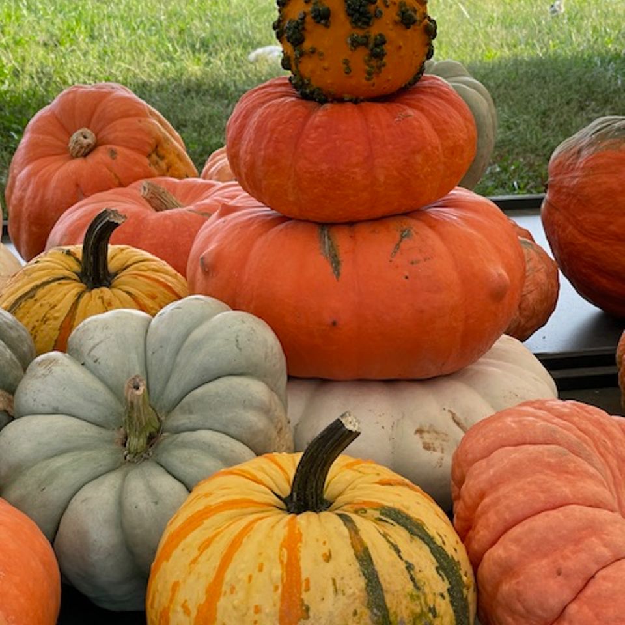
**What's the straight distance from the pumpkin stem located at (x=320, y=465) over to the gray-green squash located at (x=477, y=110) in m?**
Roughly 1.10 m.

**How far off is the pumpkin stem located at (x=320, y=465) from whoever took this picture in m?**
Roughly 1.24 m.

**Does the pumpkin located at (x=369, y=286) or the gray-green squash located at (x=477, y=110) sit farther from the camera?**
The gray-green squash.

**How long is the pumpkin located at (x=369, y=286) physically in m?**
Roughly 0.32 m.

